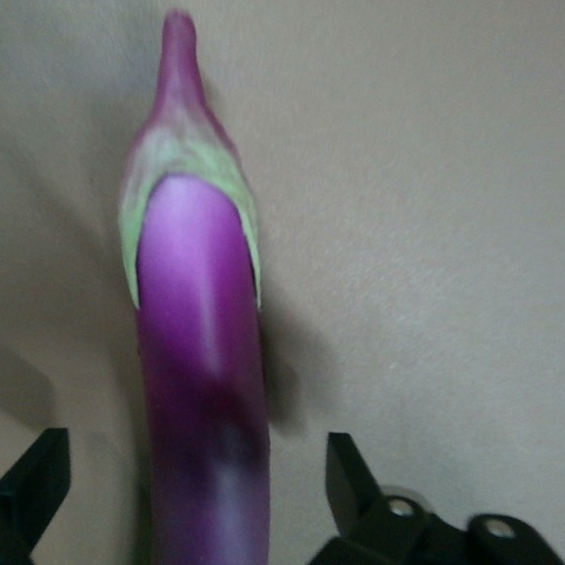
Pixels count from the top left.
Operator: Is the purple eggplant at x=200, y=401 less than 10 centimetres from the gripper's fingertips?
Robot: yes
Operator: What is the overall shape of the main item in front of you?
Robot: It is long and roughly cylindrical, narrowing to a thin stem at one end.
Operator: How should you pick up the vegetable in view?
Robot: Close your jaws gently around the middle of its body so you don't bruise or dent it.
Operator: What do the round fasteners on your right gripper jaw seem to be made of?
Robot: Shiny metal
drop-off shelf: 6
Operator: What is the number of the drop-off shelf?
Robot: The drop-off shelf is number 6.
